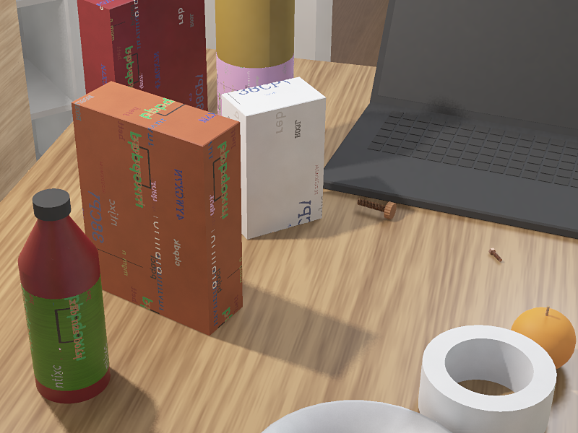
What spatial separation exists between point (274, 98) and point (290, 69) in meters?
0.097

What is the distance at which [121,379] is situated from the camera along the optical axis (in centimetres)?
98.2

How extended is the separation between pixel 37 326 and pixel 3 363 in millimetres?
107

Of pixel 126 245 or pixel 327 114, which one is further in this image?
pixel 327 114

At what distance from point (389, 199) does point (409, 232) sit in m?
0.066

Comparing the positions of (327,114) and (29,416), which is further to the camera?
(327,114)

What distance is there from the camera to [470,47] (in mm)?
1402

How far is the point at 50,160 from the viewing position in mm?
1322

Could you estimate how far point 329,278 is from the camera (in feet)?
3.669

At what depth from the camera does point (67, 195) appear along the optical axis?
88.3 centimetres

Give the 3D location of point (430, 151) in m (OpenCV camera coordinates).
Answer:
(0.174, -0.079, 1.327)

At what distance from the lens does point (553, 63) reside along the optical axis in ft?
4.499

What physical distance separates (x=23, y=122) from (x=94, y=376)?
0.886m

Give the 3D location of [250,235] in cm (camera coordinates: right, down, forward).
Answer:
(-4.2, 2.1, 117.7)

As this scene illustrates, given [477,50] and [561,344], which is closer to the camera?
[561,344]

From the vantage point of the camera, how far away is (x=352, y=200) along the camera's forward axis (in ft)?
4.105

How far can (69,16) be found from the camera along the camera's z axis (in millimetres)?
2139

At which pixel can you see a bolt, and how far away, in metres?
(386, 209), 1.207 metres
